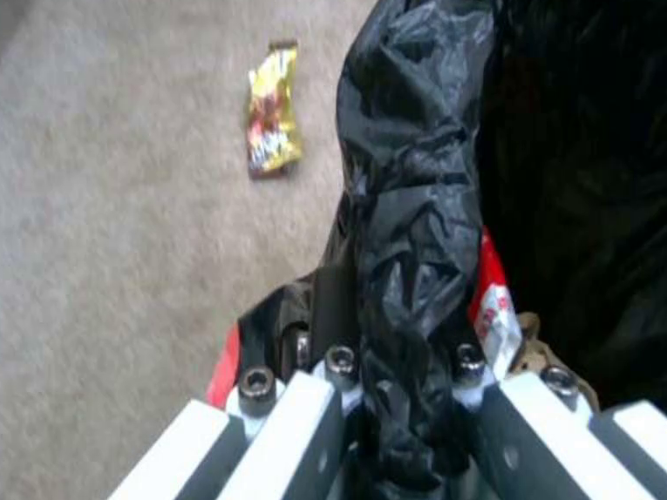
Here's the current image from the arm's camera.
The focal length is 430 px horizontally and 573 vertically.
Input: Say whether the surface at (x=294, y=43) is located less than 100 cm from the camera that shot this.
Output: yes
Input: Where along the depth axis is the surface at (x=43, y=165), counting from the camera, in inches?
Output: 20.5 in
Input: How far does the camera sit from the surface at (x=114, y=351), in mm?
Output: 426 mm
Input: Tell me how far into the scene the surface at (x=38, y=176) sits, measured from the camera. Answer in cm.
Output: 51.3 cm
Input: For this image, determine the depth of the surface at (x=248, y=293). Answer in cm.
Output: 48.6 cm
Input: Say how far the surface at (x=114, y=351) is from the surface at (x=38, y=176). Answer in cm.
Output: 21.5 cm
